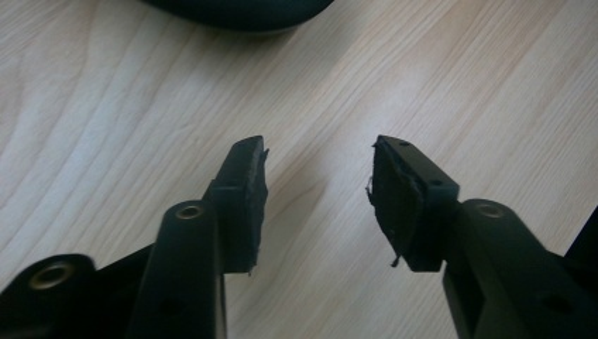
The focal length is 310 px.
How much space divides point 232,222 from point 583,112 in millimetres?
194

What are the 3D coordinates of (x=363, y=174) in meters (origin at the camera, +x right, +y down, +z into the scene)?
(0.031, 0.002, 0.146)

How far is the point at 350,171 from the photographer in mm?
146

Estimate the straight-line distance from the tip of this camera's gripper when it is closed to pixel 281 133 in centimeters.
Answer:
4.0

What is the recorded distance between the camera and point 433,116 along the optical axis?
152 mm

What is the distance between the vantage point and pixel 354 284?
5.68 inches

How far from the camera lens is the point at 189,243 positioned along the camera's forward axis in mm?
65

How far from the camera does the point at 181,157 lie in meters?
0.136

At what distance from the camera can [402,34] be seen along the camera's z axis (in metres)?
0.151

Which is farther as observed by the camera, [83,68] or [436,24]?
[436,24]

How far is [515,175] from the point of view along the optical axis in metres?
0.157

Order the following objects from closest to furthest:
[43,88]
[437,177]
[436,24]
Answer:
[437,177] → [43,88] → [436,24]

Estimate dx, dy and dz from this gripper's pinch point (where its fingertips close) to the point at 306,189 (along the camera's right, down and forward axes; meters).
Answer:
(-0.006, 0.007, 0.031)

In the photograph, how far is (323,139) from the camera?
144 mm

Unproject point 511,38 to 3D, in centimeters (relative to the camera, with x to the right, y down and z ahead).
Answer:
(11.1, -6.8, 15.8)

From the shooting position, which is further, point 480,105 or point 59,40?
point 480,105

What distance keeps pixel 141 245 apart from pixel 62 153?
2.02 inches

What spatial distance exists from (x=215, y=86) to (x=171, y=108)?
0.070 feet

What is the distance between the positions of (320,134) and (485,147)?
8.6 centimetres

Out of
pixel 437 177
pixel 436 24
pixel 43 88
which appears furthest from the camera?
pixel 436 24

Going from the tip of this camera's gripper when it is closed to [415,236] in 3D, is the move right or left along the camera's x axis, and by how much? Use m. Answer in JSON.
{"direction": "right", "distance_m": 0.021}

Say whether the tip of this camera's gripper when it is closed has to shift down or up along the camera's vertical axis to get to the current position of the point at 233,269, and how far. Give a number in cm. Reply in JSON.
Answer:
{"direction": "down", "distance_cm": 2.5}

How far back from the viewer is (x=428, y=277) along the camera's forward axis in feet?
0.489

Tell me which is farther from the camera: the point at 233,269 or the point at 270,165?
the point at 270,165

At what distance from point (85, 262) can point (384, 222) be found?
0.083m

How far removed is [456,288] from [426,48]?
0.401ft

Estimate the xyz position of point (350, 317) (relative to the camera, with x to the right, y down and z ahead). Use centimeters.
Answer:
(2.4, 6.9, 14.4)
